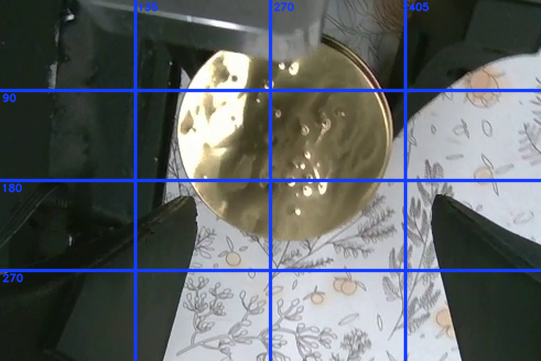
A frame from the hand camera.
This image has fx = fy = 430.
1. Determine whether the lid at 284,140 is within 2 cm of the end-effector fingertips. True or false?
False.
